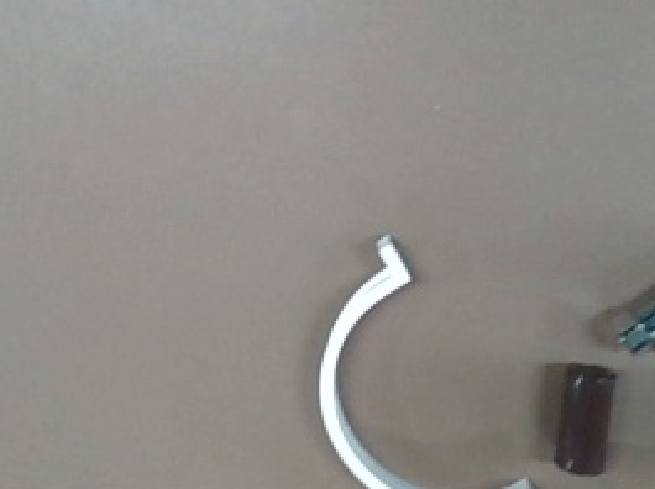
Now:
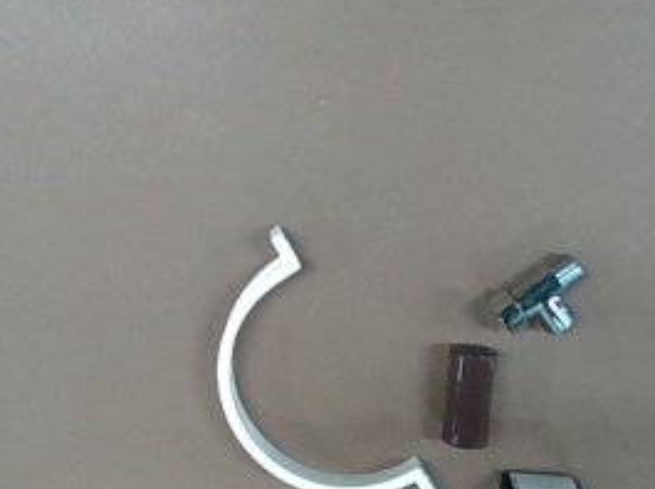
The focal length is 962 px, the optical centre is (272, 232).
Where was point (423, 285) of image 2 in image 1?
[540, 301]
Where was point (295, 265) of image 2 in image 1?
[404, 277]
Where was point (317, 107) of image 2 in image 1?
[431, 111]
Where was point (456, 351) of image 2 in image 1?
[572, 372]
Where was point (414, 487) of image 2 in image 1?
out of view
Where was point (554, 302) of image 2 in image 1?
out of view
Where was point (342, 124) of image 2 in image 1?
[457, 130]
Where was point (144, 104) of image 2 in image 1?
[250, 107]
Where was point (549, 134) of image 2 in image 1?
out of view
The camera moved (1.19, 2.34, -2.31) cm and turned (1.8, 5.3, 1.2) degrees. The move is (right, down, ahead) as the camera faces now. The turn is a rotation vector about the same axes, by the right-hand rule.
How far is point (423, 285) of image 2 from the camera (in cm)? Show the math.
Same point in image 1: (540, 301)
Lens distortion: small
With the camera's turn undone = (540, 301) rotated by (-1.8, -5.3, -1.2) degrees = (448, 325)
Parallax in y = 325 - 285 = 40 px
Pixels from centre = 325 - 232 = 93 px
Depth = (focal length · move down - pixels from centre · move ahead) / parallax = (962 · 2.34 - 93 · (-2.31)) / 40 = (2251.08 - (-214.83)) / 40 = 2465.91 / 40 = 61.6 cm
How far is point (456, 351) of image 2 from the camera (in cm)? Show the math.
Same point in image 1: (572, 372)
Lens distortion: small
With the camera's turn undone = (572, 372) rotated by (-1.8, -5.3, -1.2) degrees = (481, 394)
Parallax in y = 394 - 351 = 43 px
Pixels from centre = 394 - 232 = 162 px
Depth = (focal length · move down - pixels from centre · move ahead) / parallax = (962 · 2.34 - 162 · (-2.31)) / 43 = (2251.08 - (-374.22)) / 43 = 2625.3 / 43 = 61.1 cm
